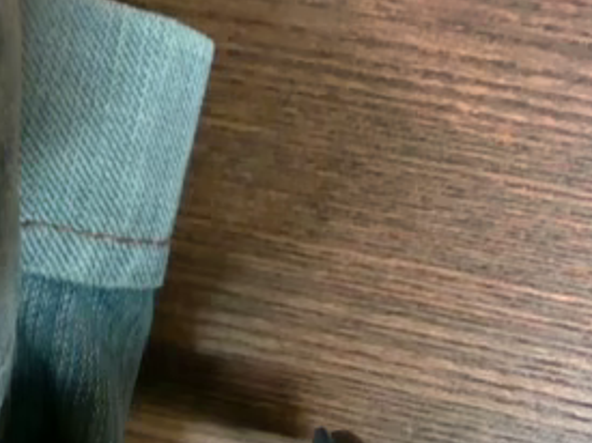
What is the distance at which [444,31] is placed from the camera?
0.094m

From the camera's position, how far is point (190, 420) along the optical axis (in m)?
0.108

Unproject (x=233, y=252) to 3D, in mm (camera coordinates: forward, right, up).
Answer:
(102, -9, -4)

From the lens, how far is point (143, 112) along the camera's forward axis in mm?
93

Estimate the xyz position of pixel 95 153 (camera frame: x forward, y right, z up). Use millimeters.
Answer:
(93, -27, 9)

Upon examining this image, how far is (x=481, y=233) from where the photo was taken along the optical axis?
0.100 m

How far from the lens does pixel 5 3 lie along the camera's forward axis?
0.250 feet

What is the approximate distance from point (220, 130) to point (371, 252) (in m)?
0.027

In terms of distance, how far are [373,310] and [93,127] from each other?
0.155 feet

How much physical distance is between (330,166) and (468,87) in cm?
2.1

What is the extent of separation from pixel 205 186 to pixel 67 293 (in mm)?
25

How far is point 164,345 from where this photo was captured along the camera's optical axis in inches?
4.15

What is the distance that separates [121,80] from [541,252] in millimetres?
62

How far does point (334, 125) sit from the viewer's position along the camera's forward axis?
0.319 ft

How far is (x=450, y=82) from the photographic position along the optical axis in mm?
96

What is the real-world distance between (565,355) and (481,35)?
0.046 metres

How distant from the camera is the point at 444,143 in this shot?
0.097 m

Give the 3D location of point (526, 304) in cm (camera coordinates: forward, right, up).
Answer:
(10.2, 3.1, -1.1)
